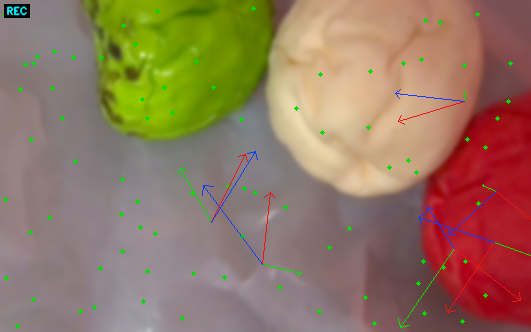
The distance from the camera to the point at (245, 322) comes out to 7.0 in.
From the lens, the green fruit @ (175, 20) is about 6.2 in away.
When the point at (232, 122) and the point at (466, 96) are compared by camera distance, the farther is the point at (232, 122).
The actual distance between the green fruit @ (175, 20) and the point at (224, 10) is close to 0.7 in.
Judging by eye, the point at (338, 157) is 6.5 in from the camera.
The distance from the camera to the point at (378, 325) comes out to 7.2 in.
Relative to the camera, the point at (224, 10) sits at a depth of 6.5 in.
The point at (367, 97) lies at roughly 6.1 in from the camera.
